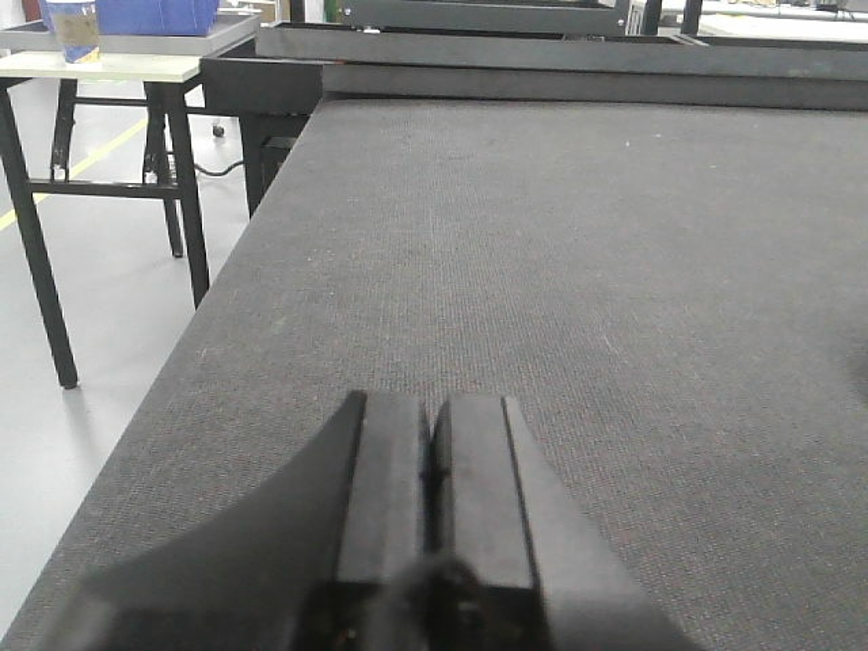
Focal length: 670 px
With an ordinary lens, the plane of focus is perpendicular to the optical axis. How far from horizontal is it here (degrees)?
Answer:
60°
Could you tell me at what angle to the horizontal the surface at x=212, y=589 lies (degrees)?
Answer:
28°
